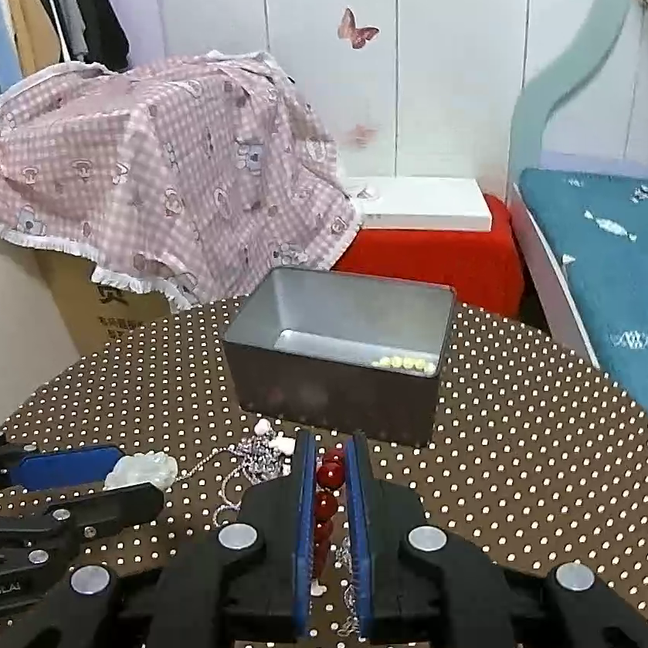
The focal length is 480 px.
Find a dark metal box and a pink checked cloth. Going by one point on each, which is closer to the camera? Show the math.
Dark metal box: pixel (313, 379), depth ≈ 30.0 cm
Pink checked cloth: pixel (188, 174), depth ≈ 89.0 cm
Depths: 30.0 < 89.0
Answer: dark metal box
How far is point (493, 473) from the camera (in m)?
0.287
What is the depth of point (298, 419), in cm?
33.3
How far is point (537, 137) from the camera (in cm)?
132.9
